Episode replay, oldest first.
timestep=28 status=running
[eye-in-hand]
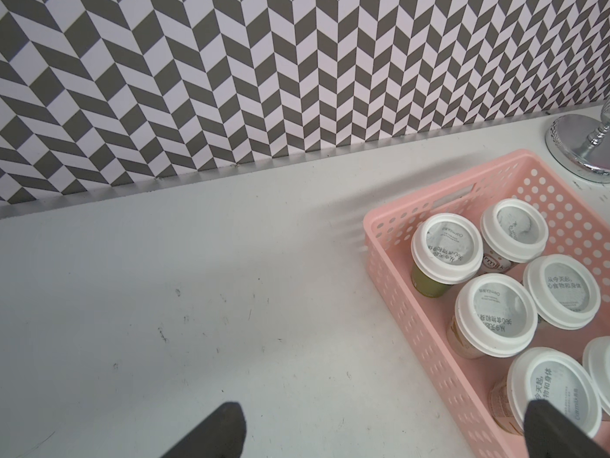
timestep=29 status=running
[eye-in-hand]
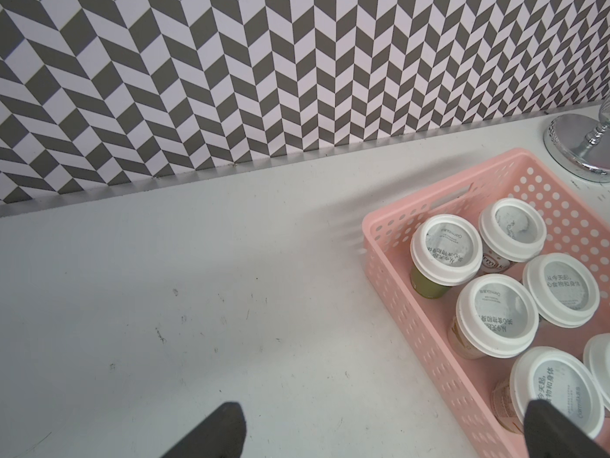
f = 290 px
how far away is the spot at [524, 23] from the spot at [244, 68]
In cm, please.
approx 40.7 cm

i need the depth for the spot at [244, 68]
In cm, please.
Somewhere near 36.7 cm.

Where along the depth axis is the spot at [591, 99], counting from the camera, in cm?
That's 53.2 cm.

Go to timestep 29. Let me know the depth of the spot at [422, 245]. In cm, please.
Its depth is about 27.0 cm.

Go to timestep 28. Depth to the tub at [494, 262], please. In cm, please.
28.8 cm from the camera.

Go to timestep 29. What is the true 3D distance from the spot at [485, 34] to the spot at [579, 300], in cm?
roughly 36.5 cm

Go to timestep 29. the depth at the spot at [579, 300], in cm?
23.3 cm, roughly.

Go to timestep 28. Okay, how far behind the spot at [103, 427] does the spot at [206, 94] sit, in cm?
It's 9.5 cm deeper.

